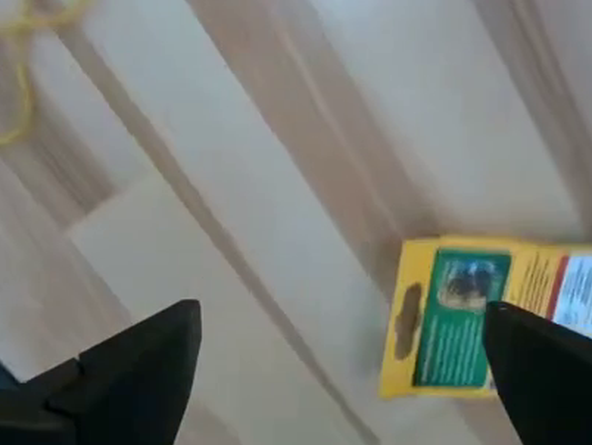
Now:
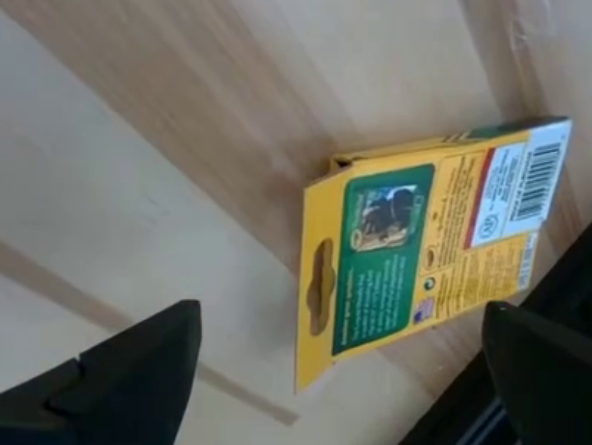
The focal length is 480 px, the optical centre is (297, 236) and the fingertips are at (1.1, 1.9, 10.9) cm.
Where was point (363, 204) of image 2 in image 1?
[448, 268]
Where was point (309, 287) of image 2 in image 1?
[397, 316]
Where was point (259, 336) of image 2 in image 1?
[360, 354]
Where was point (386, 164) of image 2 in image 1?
[469, 242]
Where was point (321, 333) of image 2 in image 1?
[404, 360]
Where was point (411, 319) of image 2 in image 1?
[487, 381]
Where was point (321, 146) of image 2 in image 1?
[426, 223]
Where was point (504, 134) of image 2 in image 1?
[580, 246]
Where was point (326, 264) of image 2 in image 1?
[412, 302]
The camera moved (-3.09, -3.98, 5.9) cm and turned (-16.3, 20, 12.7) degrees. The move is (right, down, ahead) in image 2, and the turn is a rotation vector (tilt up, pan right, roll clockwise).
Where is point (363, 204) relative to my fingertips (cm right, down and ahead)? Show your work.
Match in image 1: (448, 268)
Lens distortion: small
With the camera's turn undone = (448, 268) rotated by (16.3, -20, -12.7) degrees = (266, 116)
Disparity in x = 266 - 363 = -97 px
Pixels from centre = 266 - 297 = -31 px
Depth = (focal length * move right - pixels from centre * move ahead) / disparity = (480 * (-3.09) - (-31) * 5.9) / (-97) = (-1483.2 - (-182.9)) / (-97) = -1300.3 / (-97) = 13.4 cm
Right of the camera = (x - centre x) * depth / focal length = (363 - 297) * 13.4 / 480 = 1.8 cm
Down from the camera = (y - centre y) * depth / focal length = (204 - 236) * 13.4 / 480 = -0.9 cm
Offset = (right, down, depth) - fingertips = (1.8, -0.9, 13.4) - (1.1, 1.9, 10.9) = (0.7, -2.8, 2.5) cm
Is that point where the fingertips would close? no
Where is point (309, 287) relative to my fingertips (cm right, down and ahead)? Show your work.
Match in image 1: (397, 316)
Lens distortion: small
With the camera's turn undone = (397, 316) rotated by (16.3, -20, -12.7) degrees = (227, 173)
Disparity in y = 173 - 287 = -114 px
Pixels from centre = 173 - 236 = -63 px
Depth = (focal length * move down - pixels from centre * move ahead) / disparity = (480 * (-3.98) - (-63) * 5.9) / (-114) = (-1910.4 - (-371.7)) / (-114) = -1538.7 / (-114) = 13.5 cm
Right of the camera = (x - centre x) * depth / focal length = (309 - 297) * 13.5 / 480 = 0.3 cm
Down from the camera = (y - centre y) * depth / focal length = (287 - 236) * 13.5 / 480 = 1.4 cm
Offset = (right, down, depth) - fingertips = (0.3, 1.4, 13.5) - (1.1, 1.9, 10.9) = (-0.8, -0.5, 2.6) cm
Is that point where the fingertips would close? no
